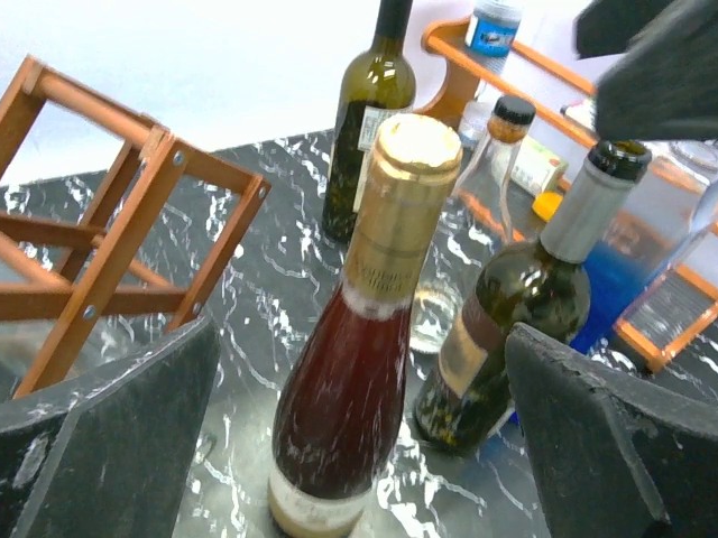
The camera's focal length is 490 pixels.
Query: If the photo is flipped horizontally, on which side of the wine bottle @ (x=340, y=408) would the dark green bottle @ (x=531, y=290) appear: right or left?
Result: Left.
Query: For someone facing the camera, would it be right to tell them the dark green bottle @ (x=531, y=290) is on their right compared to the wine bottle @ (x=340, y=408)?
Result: No.
